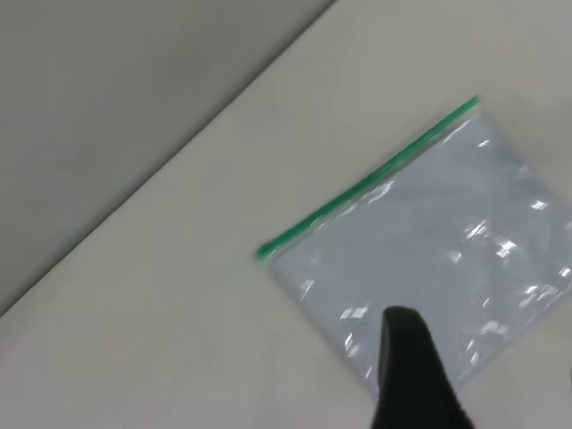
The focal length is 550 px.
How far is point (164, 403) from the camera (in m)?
0.546
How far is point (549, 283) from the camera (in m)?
0.583
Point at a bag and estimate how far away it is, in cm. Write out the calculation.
Pixel: (429, 259)
Endpoints: (331, 341), (533, 172)
Size in the image = √((533 - 331)² + (341 - 172)²) = 263 px
Physical size ≈ 28.0 cm
Distance = focal length · physical size / size in the image = 550 · 28.0 / 263 = 58.6 cm
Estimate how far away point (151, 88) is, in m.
0.487
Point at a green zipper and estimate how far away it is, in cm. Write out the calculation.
Pixel: (366, 182)
Endpoints: (256, 258), (479, 101)
Size in the image = √((479 - 256)² + (258 - 101)²) = 273 px
Physical size ≈ 29.7 cm
Distance = focal length · physical size / size in the image = 550 · 29.7 / 273 = 59.8 cm
